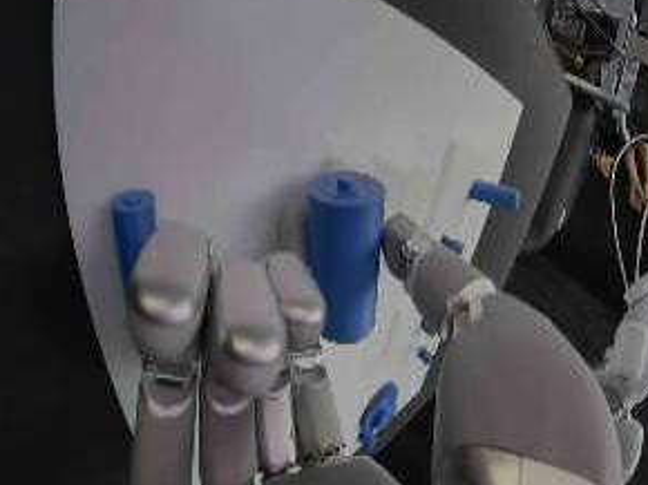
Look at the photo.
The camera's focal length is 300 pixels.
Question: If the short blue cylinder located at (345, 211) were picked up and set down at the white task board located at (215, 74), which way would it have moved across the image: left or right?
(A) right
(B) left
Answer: (B)

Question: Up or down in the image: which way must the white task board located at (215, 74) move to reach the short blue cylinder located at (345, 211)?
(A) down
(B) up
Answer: (A)

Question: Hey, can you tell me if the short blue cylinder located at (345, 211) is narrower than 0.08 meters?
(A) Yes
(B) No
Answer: (A)

